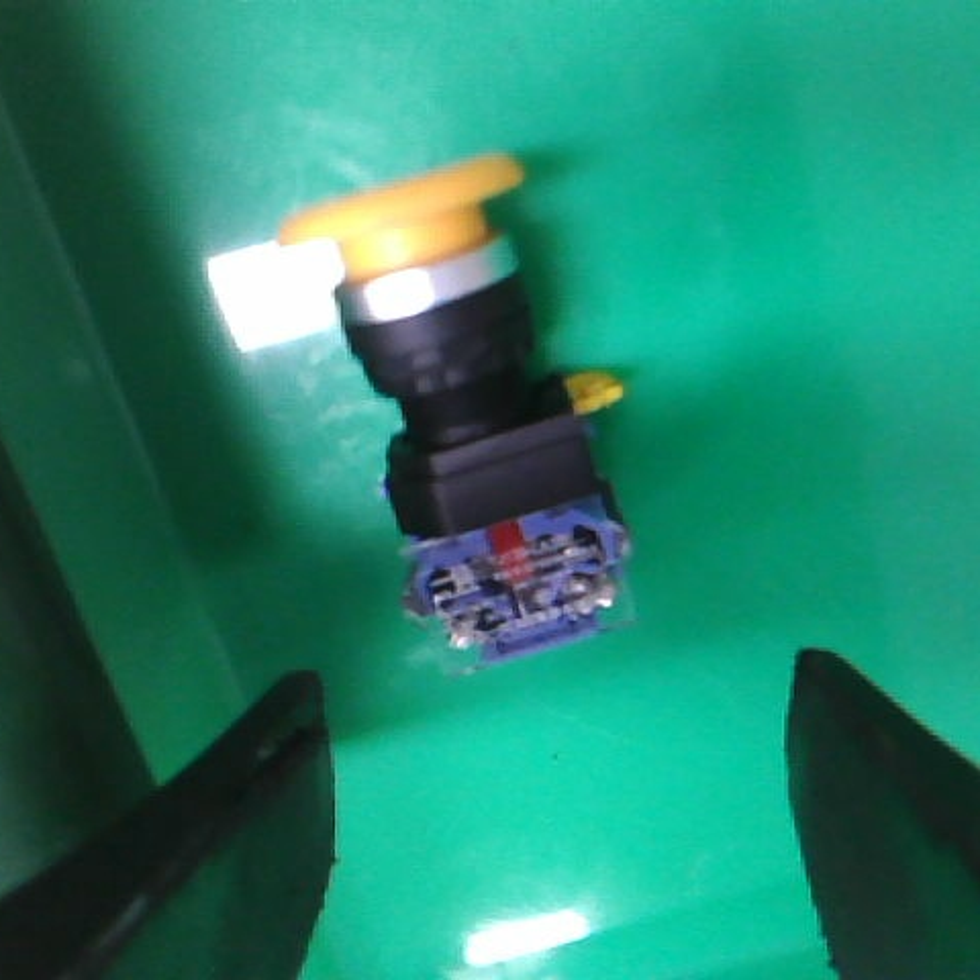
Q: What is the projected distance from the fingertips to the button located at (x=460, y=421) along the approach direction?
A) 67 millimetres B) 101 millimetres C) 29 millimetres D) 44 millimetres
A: D
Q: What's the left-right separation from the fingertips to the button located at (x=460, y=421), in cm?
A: Left by 1.7 centimetres.
